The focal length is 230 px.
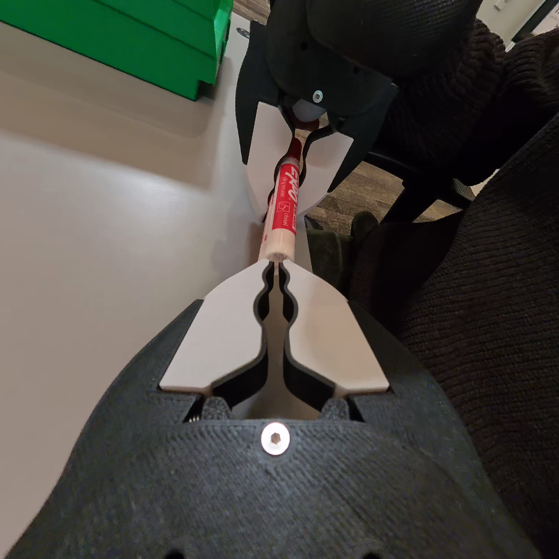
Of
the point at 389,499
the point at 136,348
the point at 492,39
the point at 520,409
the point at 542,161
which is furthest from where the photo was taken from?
the point at 492,39

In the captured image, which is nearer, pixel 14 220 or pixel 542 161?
pixel 14 220

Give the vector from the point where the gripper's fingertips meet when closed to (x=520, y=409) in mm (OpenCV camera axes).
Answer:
(168, 99, 18)

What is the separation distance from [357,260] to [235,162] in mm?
182

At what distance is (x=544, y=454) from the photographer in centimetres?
15.3

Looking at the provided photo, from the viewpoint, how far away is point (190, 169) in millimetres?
224

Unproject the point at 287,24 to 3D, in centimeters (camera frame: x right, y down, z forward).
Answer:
(0.4, -12.7, 11.7)

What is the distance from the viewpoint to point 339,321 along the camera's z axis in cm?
8.6

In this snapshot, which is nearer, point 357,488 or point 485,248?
point 357,488

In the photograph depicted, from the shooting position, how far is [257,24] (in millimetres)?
121

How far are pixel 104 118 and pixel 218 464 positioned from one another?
0.943ft

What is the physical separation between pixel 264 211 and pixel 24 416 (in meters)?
0.18

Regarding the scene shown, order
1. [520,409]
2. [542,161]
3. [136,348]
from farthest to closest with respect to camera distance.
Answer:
1. [542,161]
2. [520,409]
3. [136,348]

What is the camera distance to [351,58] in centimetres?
6.7

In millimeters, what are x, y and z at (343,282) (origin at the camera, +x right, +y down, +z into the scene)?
(82, 4, 300)

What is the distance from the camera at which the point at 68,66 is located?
0.23 metres

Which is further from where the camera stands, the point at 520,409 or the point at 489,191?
the point at 489,191

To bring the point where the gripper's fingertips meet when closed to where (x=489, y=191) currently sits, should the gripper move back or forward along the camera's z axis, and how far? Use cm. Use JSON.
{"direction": "forward", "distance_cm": 7.6}

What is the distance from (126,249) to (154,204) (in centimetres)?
4.8

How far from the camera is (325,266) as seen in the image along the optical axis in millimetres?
303

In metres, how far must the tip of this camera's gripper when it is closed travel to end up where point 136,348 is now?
0.10

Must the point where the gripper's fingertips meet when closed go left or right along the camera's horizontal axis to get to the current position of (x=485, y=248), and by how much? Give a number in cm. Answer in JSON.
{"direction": "right", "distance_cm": 17.5}

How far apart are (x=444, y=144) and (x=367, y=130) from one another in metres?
0.19

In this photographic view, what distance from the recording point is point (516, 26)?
203.0cm

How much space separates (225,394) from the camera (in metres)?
0.07

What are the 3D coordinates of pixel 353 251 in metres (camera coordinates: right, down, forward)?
(0.106, -0.041, 0.338)

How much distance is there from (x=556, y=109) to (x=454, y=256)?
0.579 ft
